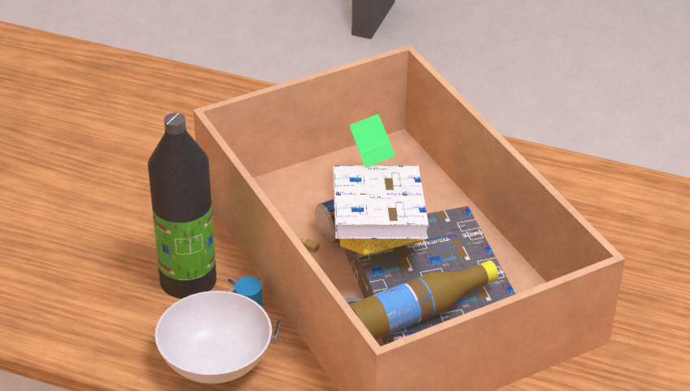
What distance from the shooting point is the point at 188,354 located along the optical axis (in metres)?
2.049

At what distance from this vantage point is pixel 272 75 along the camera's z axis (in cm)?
419.2

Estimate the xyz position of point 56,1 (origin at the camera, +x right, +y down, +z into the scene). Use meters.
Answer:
(-0.923, -0.621, 4.491)

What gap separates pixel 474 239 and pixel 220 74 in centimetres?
67.5

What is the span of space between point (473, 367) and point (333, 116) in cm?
59.5

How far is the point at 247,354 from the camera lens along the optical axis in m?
2.047

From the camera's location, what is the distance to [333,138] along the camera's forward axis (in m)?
2.401

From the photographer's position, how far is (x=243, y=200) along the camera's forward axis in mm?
2137

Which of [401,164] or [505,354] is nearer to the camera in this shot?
[505,354]

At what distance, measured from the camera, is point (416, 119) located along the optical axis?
7.934 ft

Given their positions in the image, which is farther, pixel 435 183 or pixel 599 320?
pixel 435 183

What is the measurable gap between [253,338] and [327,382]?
5.12 inches

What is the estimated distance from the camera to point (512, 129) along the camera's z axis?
400.2cm

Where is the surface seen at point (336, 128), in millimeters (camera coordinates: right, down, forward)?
(-15, -114, 2391)

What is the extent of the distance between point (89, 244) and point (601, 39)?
2.501 m

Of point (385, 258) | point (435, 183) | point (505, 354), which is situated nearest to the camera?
point (505, 354)

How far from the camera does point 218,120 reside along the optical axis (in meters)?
2.252

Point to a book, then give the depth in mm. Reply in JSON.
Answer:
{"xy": [378, 202], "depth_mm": 2101}

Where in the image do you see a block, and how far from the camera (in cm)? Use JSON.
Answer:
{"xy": [372, 141], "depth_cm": 220.9}
